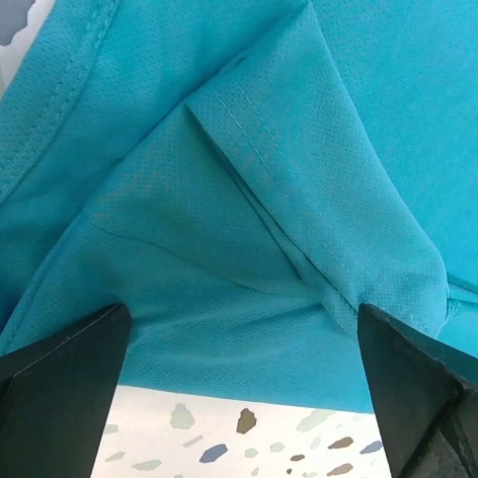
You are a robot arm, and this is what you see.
the teal cloth at (x=241, y=169) forward separation from the gripper tips along the approach axis - 0.03 meters.
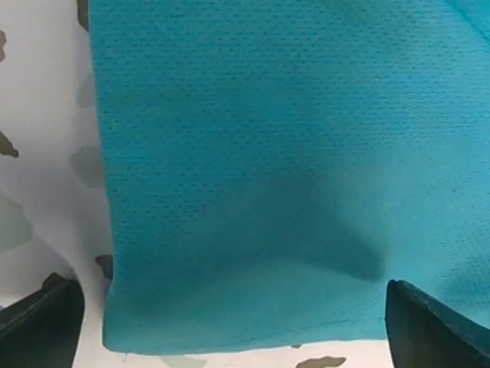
the teal cloth at (x=376, y=73) forward separation from the gripper tips along the approach axis - 0.02 meters.
